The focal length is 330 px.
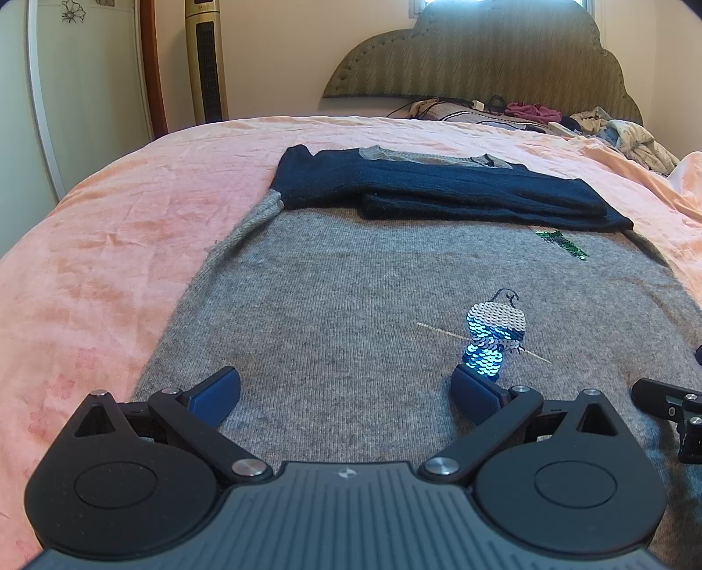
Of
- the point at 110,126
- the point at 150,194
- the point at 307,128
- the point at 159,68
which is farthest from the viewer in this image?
the point at 159,68

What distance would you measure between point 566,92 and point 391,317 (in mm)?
1873

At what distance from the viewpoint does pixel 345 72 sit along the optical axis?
114.8 cm

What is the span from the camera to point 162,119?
1149 millimetres

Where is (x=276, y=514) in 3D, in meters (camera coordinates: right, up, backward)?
(-0.012, -0.039, -0.047)

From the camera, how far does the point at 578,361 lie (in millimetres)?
145

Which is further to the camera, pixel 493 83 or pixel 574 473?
pixel 493 83

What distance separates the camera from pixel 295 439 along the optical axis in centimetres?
12.1

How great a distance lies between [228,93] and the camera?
1.139 metres

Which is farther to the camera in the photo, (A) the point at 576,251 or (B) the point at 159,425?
(A) the point at 576,251

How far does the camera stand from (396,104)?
1267mm

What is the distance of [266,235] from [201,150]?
341 mm

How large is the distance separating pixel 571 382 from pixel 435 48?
1.478 m

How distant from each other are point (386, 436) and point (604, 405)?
83 mm

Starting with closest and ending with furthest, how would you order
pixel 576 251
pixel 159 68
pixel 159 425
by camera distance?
pixel 159 425, pixel 576 251, pixel 159 68

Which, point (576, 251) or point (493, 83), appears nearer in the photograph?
point (576, 251)

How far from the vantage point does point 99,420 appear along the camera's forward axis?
0.234 feet

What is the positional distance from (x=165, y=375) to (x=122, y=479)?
9.8 cm

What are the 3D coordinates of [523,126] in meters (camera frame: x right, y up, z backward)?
(0.613, 0.571, -0.910)

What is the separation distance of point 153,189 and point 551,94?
5.904ft

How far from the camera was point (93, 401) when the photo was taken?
0.073 metres

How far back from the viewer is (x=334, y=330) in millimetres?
167

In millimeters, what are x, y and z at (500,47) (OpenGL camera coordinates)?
(714, 1130, -1076)
